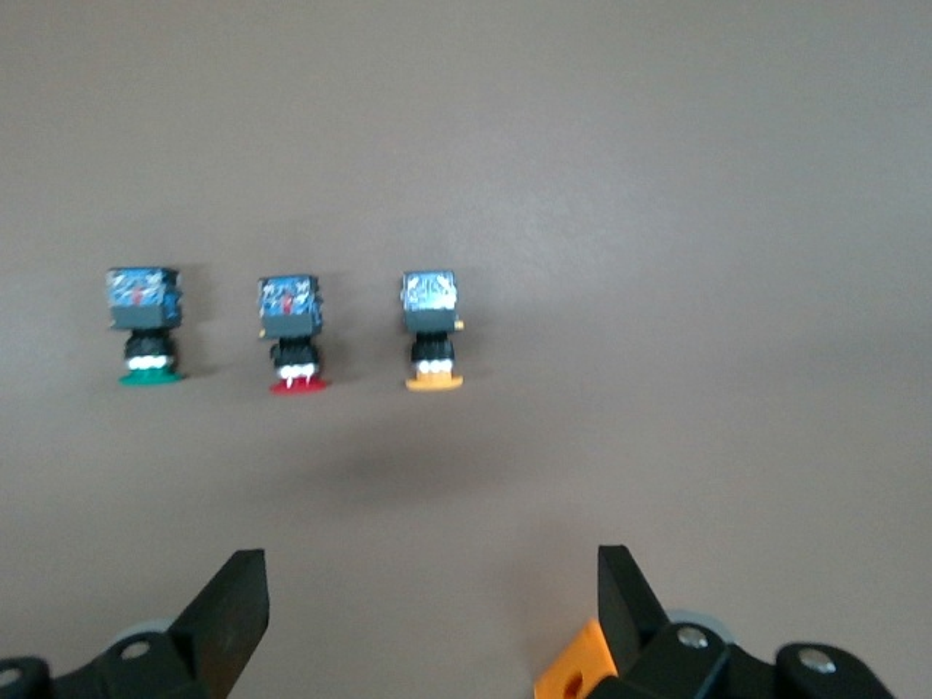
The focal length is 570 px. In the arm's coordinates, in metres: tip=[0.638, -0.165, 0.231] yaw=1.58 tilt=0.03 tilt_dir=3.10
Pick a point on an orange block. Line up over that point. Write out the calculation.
Orange block: pixel (584, 663)
Going straight down, the gripper lands at: (450, 404)
Offset right in the image ~ 0.092 m
Offset up in the image ~ -0.184 m
Image right, in the arm's axes = (cos(yaw), sin(yaw)) = (cos(1.58), sin(1.58)) = (-0.009, 1.000)
Image up, in the arm's axes = (-sin(yaw), cos(yaw)) = (-1.000, -0.009)
Move = offset right * image right + offset up * image up = 0.092 * (-0.009, 1.000) + (-0.184) * (-1.000, -0.009) = (0.183, 0.094) m
Target = tip + move = (0.638, -0.165) + (0.183, 0.094) = (0.821, -0.071) m
Length of the move = sqrt(0.183**2 + 0.094**2) = 0.206 m
Lined up before the move (within 0.02 m)? 0.206 >= 0.02, so no
